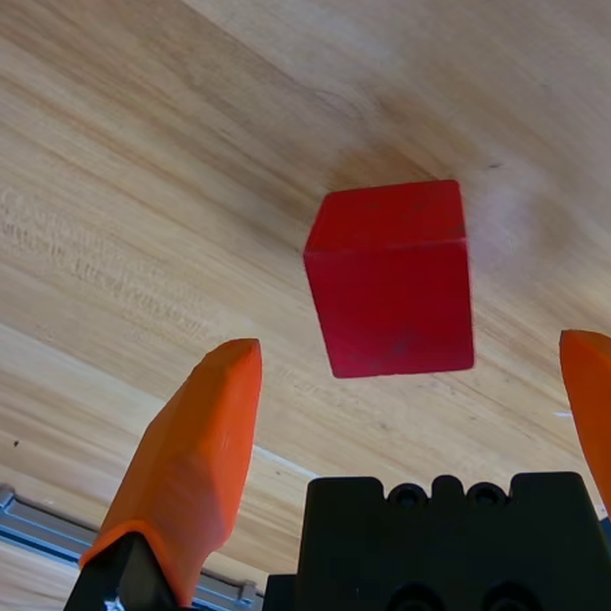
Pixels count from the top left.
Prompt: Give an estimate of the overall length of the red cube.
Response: 5.4 cm

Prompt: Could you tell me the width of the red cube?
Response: 3.8 cm

